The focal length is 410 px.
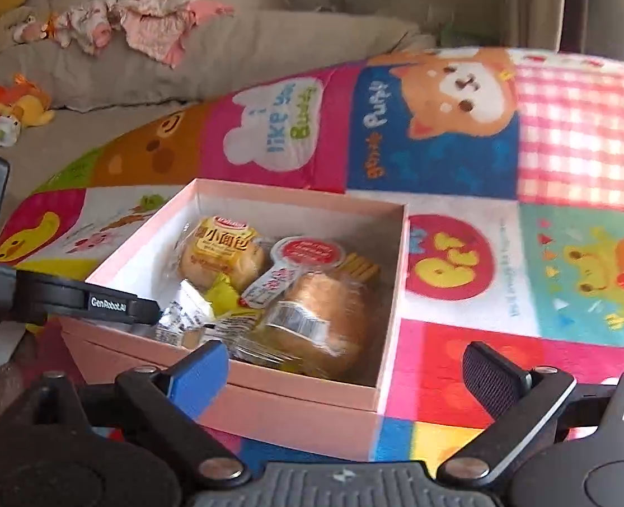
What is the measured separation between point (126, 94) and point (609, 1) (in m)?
1.435

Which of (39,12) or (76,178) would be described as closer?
(76,178)

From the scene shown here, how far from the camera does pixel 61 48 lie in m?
1.199

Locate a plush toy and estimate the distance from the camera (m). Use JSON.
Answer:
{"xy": [15, 109], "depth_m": 1.021}

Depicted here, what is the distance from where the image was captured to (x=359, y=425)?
0.197 meters

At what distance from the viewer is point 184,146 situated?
52.9cm

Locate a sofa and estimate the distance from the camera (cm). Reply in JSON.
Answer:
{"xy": [226, 54], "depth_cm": 108.1}

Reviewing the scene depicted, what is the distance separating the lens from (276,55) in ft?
3.435

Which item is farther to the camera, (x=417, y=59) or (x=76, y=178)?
(x=76, y=178)

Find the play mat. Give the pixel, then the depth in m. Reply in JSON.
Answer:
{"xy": [590, 261], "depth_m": 0.364}

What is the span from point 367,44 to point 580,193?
29.76 inches

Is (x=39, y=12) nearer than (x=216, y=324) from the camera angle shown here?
No

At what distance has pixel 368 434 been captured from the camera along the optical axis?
0.199 m

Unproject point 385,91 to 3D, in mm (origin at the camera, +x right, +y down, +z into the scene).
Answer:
(86, -193, 466)

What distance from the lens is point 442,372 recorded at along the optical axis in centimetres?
27.4

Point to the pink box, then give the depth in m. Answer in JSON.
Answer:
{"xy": [294, 412], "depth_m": 0.203}

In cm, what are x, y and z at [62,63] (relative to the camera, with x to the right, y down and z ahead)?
(-93.4, -68.5, 122.1)

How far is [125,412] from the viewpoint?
8.1cm

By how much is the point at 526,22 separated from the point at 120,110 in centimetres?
117.0

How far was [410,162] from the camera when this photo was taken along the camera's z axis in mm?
460

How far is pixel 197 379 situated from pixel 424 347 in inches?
8.68
